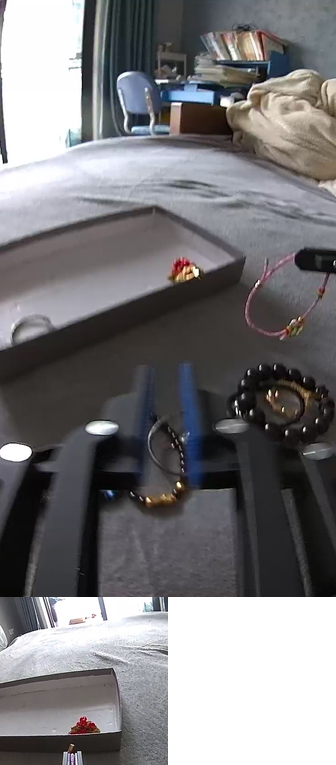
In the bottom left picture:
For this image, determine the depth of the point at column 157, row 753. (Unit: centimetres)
around 20.0 cm
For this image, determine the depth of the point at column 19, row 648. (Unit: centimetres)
around 85.5 cm
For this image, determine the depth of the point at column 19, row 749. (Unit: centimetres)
around 23.7 cm
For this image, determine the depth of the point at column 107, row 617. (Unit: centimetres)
around 267.0 cm
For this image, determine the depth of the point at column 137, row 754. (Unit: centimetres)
around 20.6 cm
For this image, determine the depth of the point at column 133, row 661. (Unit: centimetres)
around 45.8 cm
